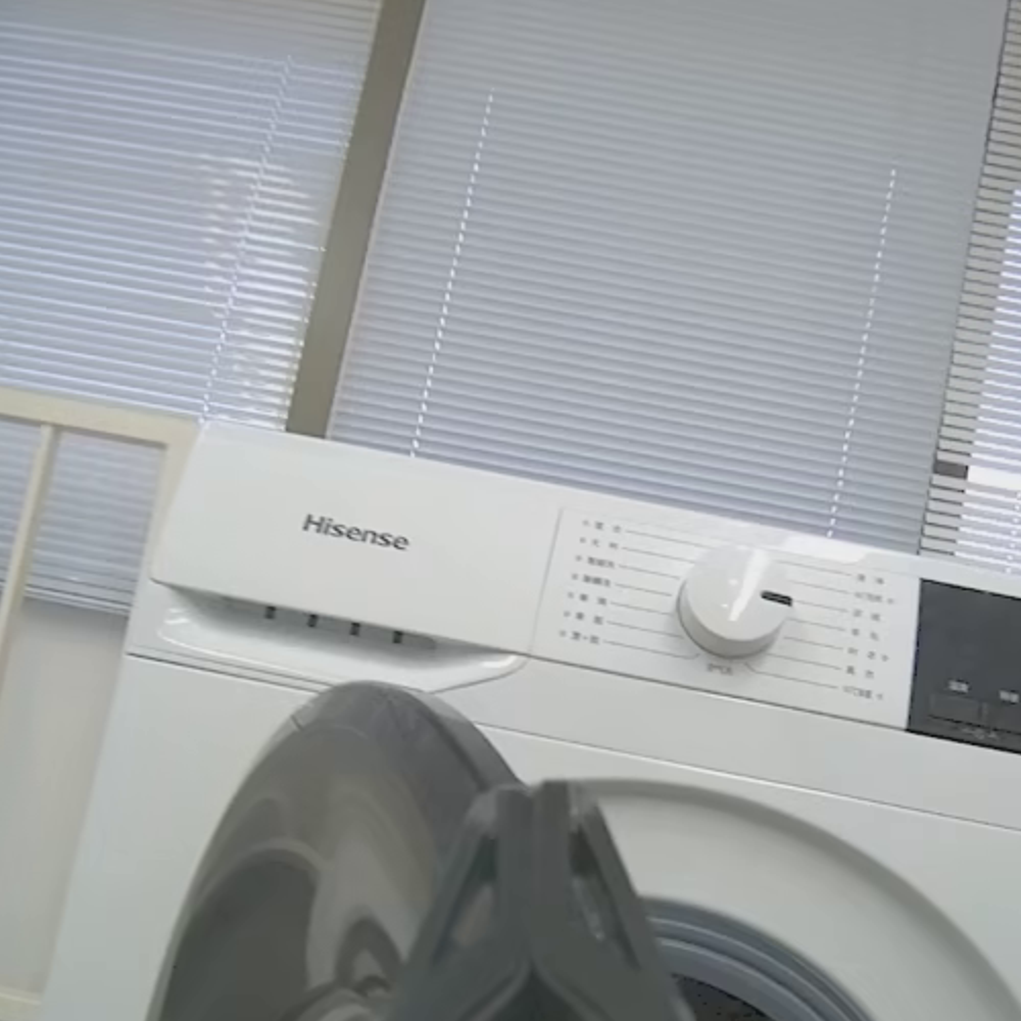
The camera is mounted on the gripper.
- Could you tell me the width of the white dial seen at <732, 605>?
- 5.3 cm.
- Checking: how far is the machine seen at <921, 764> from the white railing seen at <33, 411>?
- 98.6 cm.
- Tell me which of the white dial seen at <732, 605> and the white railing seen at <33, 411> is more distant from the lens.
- The white railing.
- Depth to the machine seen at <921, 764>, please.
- 46.2 cm.
